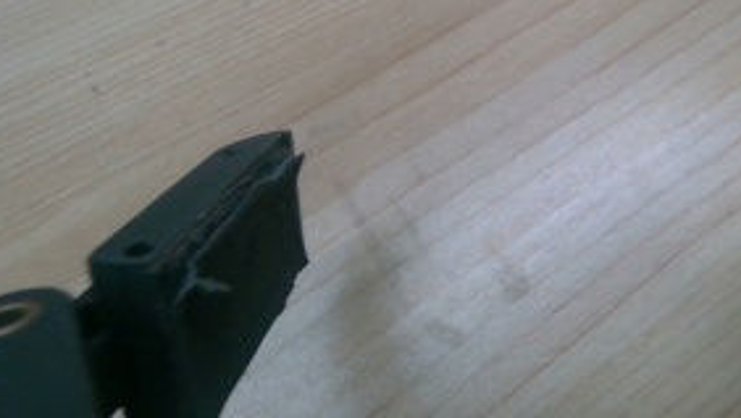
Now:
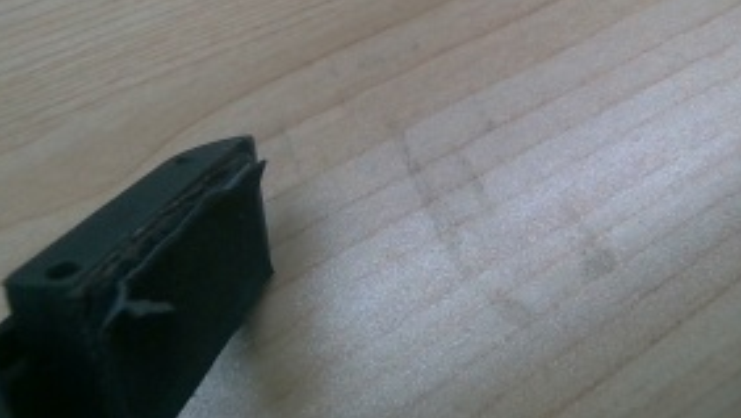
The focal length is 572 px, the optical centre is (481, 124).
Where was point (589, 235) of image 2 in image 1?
[507, 265]
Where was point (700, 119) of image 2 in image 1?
[600, 155]
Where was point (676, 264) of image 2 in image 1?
[581, 283]
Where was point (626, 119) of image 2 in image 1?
[537, 161]
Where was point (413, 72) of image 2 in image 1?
[355, 136]
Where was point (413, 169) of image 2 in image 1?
[359, 221]
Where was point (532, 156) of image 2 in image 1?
[458, 201]
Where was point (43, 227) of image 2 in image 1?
hidden
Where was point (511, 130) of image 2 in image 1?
[439, 179]
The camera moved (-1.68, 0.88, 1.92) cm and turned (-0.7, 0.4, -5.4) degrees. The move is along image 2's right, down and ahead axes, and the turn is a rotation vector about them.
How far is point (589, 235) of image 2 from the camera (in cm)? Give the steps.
Same point in image 1: (507, 265)
Lens distortion: small
Without the rotation = (507, 265) rotated by (0.7, -0.4, 5.4) degrees = (490, 259)
Parallax in x = 490 - 589 = -99 px
Pixels from centre = 490 - 481 = 9 px
Depth = (focal length * move right - pixels from centre * move ahead) / parallax = (572 * (-1.68) - 9 * 1.92) / (-99) = (-960.96 - 17.28) / (-99) = -978.24 / (-99) = 9.9 cm
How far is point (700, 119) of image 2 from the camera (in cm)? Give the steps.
Same point in image 1: (600, 155)
Lens distortion: small
Without the rotation = (600, 155) rotated by (0.7, -0.4, 5.4) degrees = (593, 159)
Parallax in x = 593 - 700 = -107 px
Pixels from centre = 593 - 481 = 112 px
Depth = (focal length * move right - pixels from centre * move ahead) / parallax = (572 * (-1.68) - 112 * 1.92) / (-107) = (-960.96 - 215.04) / (-107) = -1176 / (-107) = 11.0 cm
